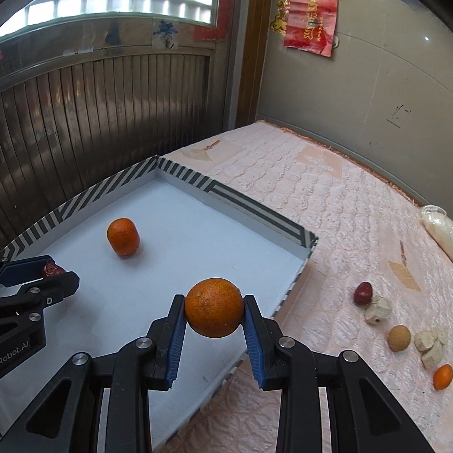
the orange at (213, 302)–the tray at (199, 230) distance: 5.1 inches
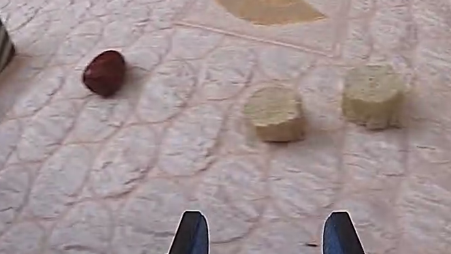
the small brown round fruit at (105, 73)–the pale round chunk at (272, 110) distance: 3.8 inches
